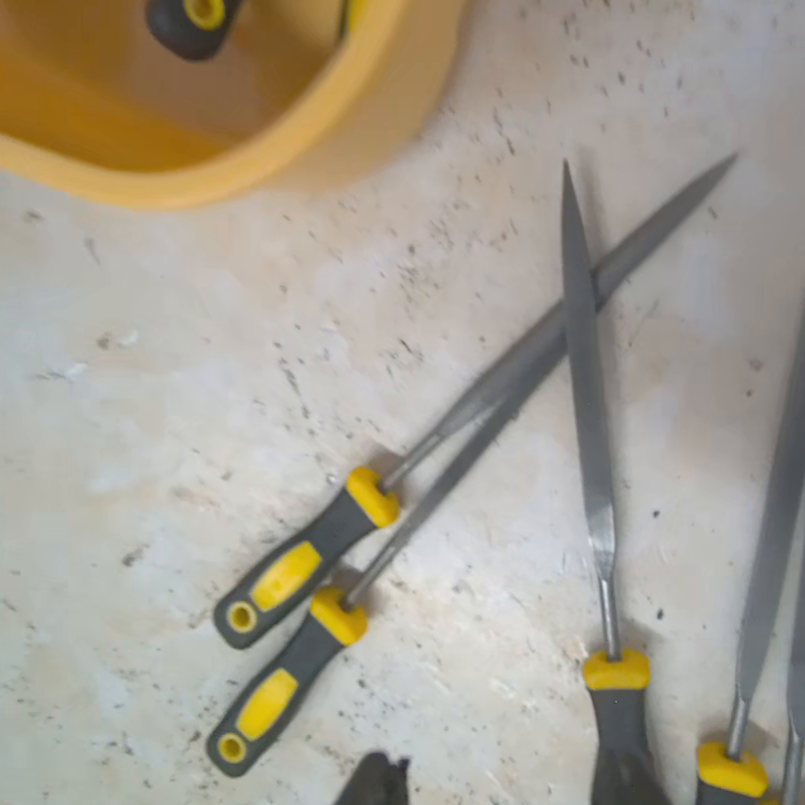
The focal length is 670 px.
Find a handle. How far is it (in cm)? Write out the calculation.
Position in the image: (286, 575)
Edge pixels: (224, 638), (382, 488)
Size in pixels = √((382 − 224)² + (638 − 488)²) = 218 px
Physical size ≈ 6.1 cm
Distance from the camera = focal length × physical size / size in pixels = 670 × 6.1 / 218 = 18.7 cm
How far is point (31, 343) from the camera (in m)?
0.201
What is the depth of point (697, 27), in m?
0.155
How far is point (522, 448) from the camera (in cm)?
17.6
